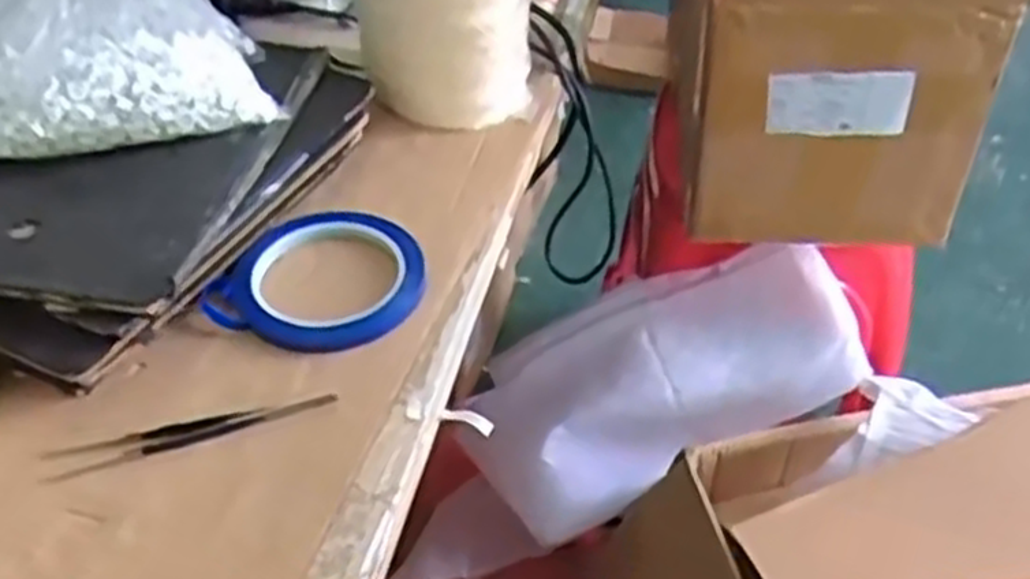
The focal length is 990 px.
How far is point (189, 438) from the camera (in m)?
0.459
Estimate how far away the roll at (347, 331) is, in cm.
53.3
